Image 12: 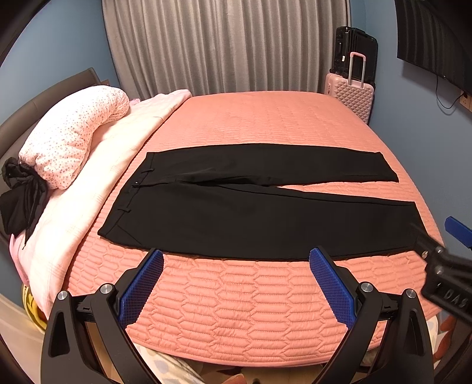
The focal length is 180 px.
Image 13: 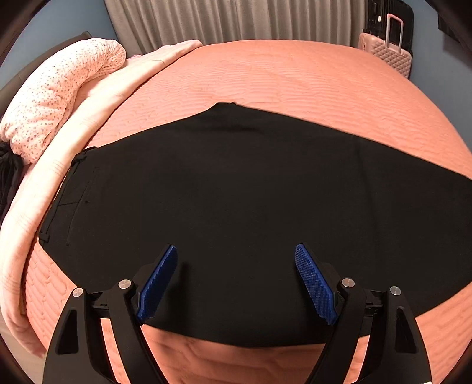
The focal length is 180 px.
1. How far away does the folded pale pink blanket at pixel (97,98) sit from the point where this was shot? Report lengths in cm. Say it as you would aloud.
forty-one centimetres
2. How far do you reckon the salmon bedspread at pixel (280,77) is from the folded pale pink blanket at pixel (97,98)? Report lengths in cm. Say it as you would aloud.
fifty-seven centimetres
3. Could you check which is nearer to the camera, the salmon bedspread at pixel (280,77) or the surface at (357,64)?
the salmon bedspread at pixel (280,77)
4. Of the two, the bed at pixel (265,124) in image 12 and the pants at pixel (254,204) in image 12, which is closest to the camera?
the pants
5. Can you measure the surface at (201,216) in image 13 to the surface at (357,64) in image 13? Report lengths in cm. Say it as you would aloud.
seventy-seven centimetres
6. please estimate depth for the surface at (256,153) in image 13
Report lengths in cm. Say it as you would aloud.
twenty centimetres
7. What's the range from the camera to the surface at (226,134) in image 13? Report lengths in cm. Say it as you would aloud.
twenty-two centimetres
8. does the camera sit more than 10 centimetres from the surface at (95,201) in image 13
yes
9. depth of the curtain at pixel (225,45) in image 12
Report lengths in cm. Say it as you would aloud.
one hundred twenty centimetres
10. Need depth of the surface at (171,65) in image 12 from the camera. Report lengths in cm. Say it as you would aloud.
one hundred thirty-nine centimetres
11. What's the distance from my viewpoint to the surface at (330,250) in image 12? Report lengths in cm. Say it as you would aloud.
thirty-five centimetres
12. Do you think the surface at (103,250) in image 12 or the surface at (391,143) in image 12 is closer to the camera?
the surface at (103,250) in image 12
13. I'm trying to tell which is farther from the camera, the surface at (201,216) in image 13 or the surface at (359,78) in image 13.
the surface at (359,78) in image 13
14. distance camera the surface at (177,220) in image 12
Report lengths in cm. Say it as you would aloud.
forty-three centimetres
